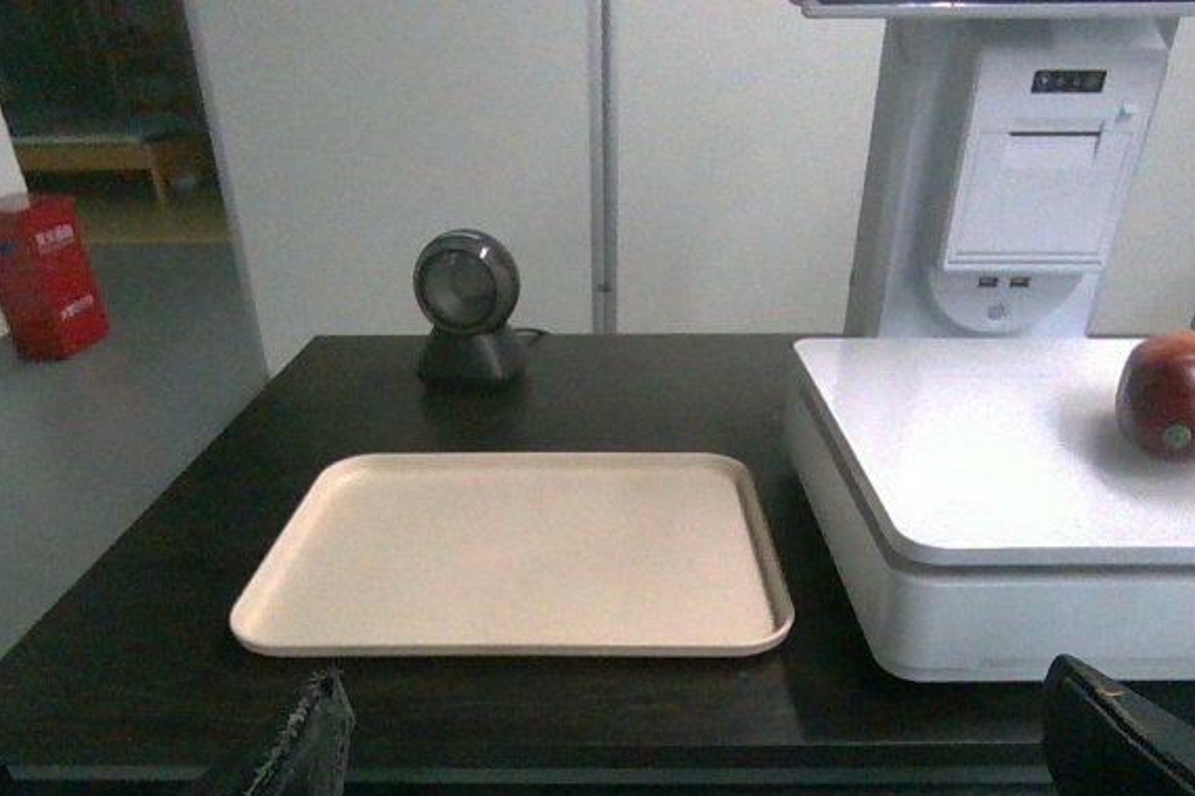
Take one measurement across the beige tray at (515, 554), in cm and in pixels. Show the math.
Real span ≈ 29.9 cm
Edges: (269, 554), (774, 554)
Span in the image = 774 - 269 = 505 px
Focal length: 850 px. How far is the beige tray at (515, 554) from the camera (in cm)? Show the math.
Depth = focal length * real span / span in the image = 850 * 29.9 / 505 = 50.3 cm
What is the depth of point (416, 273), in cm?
73.1
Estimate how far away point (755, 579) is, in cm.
48.7
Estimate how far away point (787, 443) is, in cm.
60.8
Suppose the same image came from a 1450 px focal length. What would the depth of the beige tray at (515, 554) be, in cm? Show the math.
Depth = focal length * real span / span in the image = 1450 * 29.9 / 505 = 85.9 cm
